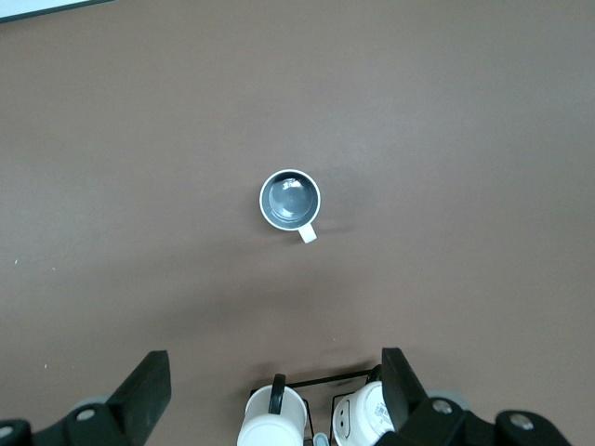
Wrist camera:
**What is the depth value of the cup located at (290,200) (cm)?**
around 56.6 centimeters

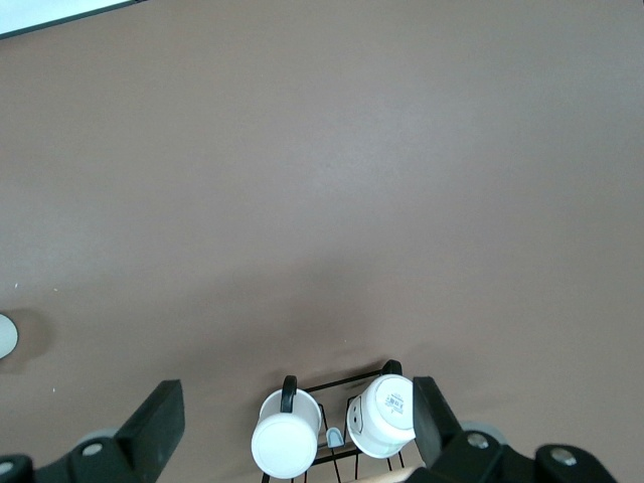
**What is the depth value of the surface at (464,448) (cm)?**
around 10.1 centimeters

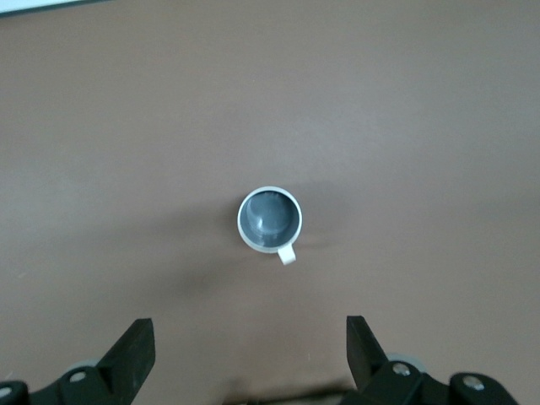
**What is the depth value of the cup located at (269,220) (cm)?**
around 50.4 centimeters

